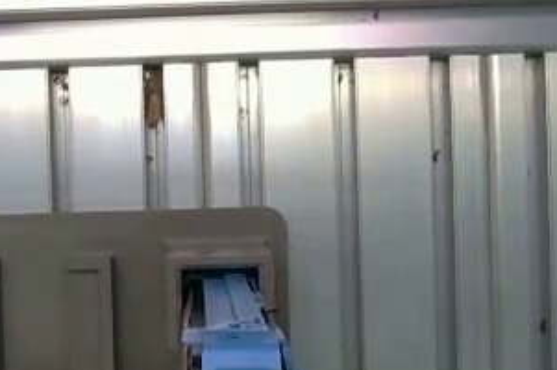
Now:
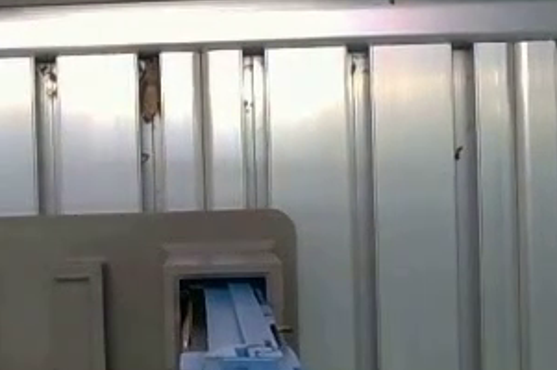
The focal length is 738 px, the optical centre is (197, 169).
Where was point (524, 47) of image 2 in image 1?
[496, 59]
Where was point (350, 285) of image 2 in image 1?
[337, 277]
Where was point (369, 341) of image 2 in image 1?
[354, 328]
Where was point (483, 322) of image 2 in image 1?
[459, 311]
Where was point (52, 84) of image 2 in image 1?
[64, 92]
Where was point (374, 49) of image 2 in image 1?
[359, 60]
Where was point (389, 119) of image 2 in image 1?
[372, 125]
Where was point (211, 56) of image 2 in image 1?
[210, 67]
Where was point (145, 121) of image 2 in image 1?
[149, 126]
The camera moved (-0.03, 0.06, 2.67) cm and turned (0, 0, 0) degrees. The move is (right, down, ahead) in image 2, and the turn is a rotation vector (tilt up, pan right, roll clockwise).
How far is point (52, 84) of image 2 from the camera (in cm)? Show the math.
Same point in image 1: (64, 92)
Lens distortion: small
Corrected for the turn = (64, 92) rotated by (0, 0, 0) degrees = (64, 92)
Shift in x = 64 − 52 = 12 px
Pixels from centre = 64 − 197 = -133 px
Depth = (focal length × move right − pixels from centre × move ahead) ÷ shift = (738 × (-0.03) − (-133) × 2.67) ÷ 12 = (-22.14 − (-355.11)) ÷ 12 = 332.97 ÷ 12 = 27.7 cm
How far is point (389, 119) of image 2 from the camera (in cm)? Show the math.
Same point in image 1: (372, 125)
Lens distortion: small
Corrected for the turn = (372, 125) rotated by (0, 0, 0) degrees = (372, 125)
Shift in x = 372 − 389 = -17 px
Pixels from centre = 372 − 197 = 175 px
Depth = (focal length × move right − pixels from centre × move ahead) ÷ shift = (738 × (-0.03) − 175 × 2.67) ÷ (-17) = (-22.14 − 467.25) ÷ (-17) = -489.39 ÷ (-17) = 28.8 cm
